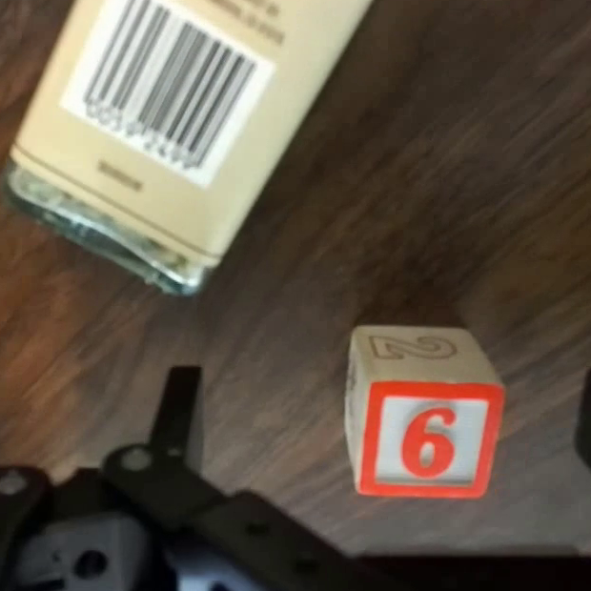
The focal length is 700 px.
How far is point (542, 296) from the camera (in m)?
0.174
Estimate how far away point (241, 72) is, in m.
0.114
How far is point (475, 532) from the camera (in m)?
0.203
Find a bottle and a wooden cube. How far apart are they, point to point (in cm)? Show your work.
Bottle: pixel (175, 113), depth ≈ 11.7 cm
Wooden cube: pixel (430, 439), depth ≈ 15.5 cm
Difference across the image ≈ 8.1 cm
Depth difference = 15.5 - 11.7 = 3.8 cm
Distance = √(difference across the image² + depth difference²) = √(8.1² + 3.8²) = 8.9 cm
